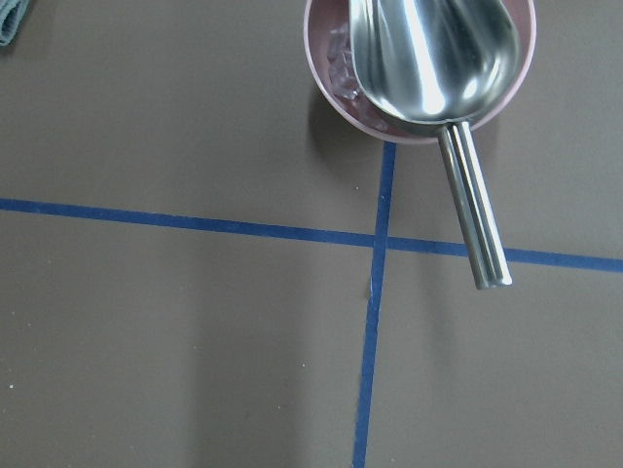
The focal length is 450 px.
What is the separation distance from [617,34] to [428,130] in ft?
0.708

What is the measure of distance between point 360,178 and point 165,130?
16.5 centimetres

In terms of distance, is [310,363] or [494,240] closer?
[494,240]

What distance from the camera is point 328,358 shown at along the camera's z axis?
1.184 ft

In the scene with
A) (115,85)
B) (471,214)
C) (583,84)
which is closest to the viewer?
(471,214)

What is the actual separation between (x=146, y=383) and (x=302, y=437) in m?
0.135

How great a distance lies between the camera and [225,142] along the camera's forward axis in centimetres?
36.7

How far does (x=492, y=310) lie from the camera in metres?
0.353

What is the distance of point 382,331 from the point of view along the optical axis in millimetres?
358

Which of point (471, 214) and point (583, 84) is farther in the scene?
point (583, 84)

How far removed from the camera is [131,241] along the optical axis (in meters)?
0.372

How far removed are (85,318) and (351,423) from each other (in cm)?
23.6

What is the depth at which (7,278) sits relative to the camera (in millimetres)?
378

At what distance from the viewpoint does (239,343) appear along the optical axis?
0.365 m

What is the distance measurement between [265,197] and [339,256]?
77 mm

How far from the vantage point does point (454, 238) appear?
0.356 metres

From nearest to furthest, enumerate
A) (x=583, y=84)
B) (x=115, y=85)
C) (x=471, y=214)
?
(x=471, y=214) < (x=583, y=84) < (x=115, y=85)

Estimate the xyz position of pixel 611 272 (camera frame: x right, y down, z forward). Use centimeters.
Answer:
(23.3, 3.1, 34.7)

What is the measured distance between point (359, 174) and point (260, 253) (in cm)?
10.2

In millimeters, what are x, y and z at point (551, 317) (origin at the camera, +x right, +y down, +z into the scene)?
(187, 66, 350)

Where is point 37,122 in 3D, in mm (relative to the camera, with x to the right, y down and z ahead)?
(-231, -93, 378)

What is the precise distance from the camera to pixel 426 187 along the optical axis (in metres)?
0.357

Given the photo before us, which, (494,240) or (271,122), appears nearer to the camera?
(494,240)
